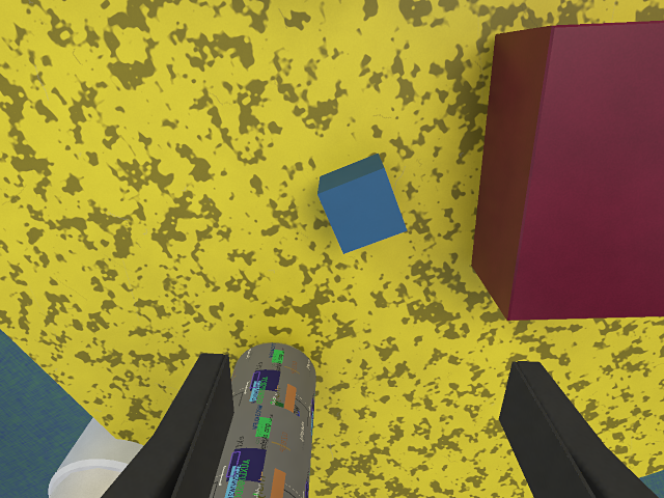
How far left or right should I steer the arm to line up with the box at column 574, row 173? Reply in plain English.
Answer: The left-right offset of the box at column 574, row 173 with respect to the end effector is 84 mm right.
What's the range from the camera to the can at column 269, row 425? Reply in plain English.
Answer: Looking through the camera, the can at column 269, row 425 is about 206 mm away.
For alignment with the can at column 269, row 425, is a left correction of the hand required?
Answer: Yes.
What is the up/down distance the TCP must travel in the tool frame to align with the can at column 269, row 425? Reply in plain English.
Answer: In the tool frame, the up-or-down offset from the tool line to the can at column 269, row 425 is 84 mm down.
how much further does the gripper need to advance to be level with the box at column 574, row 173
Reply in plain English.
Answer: The fingertips would draw level with the box at column 574, row 173 after a forward move of 77 mm.
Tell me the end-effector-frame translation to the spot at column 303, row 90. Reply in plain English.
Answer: The TCP reaches the spot at column 303, row 90 after a tool-frame translation of 25 mm left, 64 mm up and 136 mm forward.
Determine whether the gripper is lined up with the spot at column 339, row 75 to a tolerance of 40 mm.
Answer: No.
